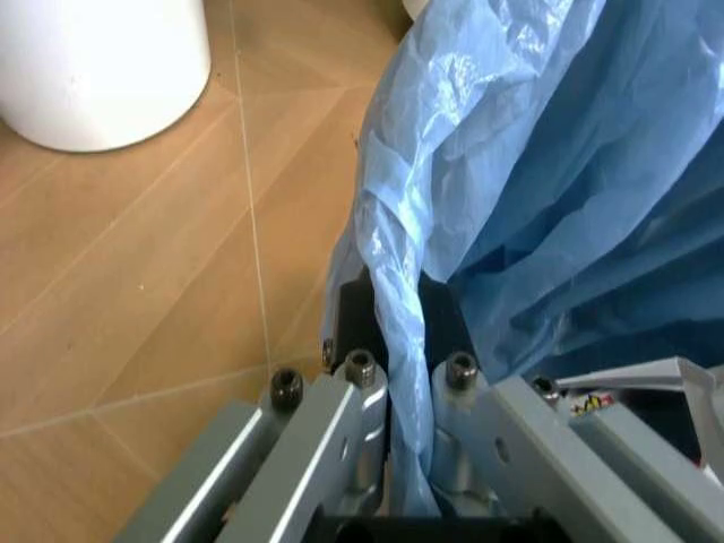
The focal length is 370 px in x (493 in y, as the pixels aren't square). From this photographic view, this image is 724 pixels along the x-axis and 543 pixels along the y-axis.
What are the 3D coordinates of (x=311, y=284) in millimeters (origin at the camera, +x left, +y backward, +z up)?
(68, -518, -13)

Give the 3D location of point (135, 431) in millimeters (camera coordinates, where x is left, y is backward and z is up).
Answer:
(254, -410, -135)

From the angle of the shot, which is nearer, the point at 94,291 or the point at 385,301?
the point at 385,301

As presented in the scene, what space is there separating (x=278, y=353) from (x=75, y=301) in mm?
269

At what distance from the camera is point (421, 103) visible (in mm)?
91

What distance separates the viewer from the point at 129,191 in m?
0.55

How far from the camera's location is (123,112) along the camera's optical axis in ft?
1.80

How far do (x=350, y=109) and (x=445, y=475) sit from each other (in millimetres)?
656

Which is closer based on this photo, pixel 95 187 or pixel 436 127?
pixel 436 127

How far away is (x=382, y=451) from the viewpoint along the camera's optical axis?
0.309 ft

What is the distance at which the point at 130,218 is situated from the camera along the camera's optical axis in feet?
1.74

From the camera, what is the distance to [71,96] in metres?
0.51

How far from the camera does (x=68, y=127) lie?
0.53 m

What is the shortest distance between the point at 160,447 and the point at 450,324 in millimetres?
418

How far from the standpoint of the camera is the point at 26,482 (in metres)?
0.38

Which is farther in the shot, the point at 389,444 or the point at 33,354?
the point at 33,354

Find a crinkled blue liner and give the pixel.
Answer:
(543, 170)

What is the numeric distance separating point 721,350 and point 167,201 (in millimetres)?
607
